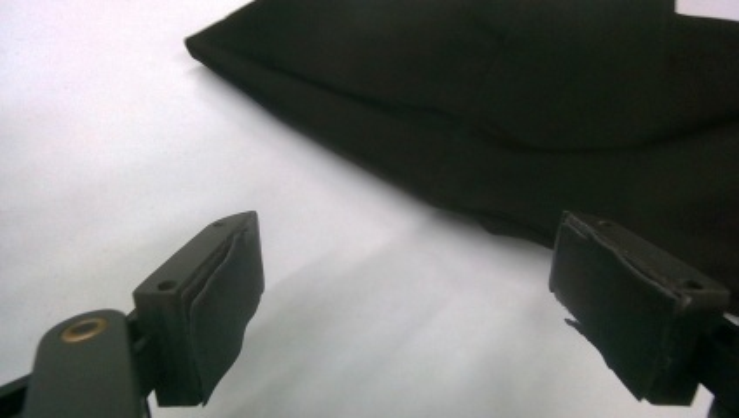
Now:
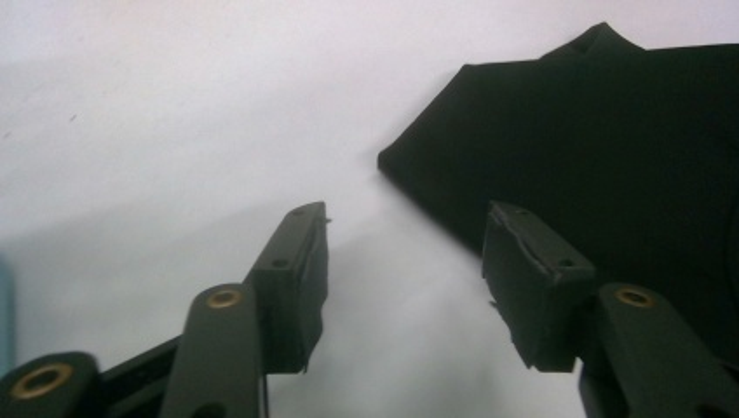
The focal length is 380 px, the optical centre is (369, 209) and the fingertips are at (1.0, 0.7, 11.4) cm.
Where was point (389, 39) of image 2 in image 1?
out of view
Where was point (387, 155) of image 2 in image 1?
[203, 44]
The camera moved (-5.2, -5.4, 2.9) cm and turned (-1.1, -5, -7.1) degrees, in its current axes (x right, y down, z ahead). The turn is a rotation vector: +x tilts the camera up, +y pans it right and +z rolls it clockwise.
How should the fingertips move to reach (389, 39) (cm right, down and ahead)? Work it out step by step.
In image 1: out of view, so can't triangulate
Estimated depth: about 17.4 cm
Right of the camera = (x - centre x) * depth / focal length = (389 - 369) * 17.4 / 380 = 0.9 cm
Down from the camera = (y - centre y) * depth / focal length = (39 - 209) * 17.4 / 380 = -7.8 cm
From the fingertips = (right, down, depth) - fingertips = (0.9, -7.8, 17.4) - (1.0, 0.7, 11.4) = (-0.1, -8.5, 6.0) cm
Is that point where the fingertips would close? no
